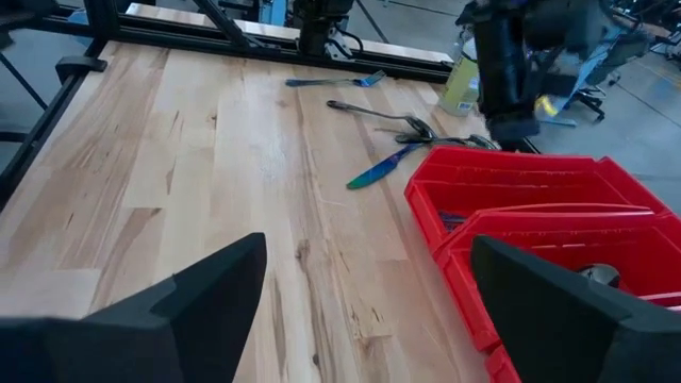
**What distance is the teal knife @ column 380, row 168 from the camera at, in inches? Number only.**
19.6

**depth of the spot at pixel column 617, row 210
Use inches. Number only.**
15.9

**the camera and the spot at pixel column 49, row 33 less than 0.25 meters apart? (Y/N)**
N

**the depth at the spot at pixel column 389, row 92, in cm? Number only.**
68.4

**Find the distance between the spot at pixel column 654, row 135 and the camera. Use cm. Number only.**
349.7

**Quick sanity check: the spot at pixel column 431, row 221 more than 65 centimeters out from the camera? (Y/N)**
N

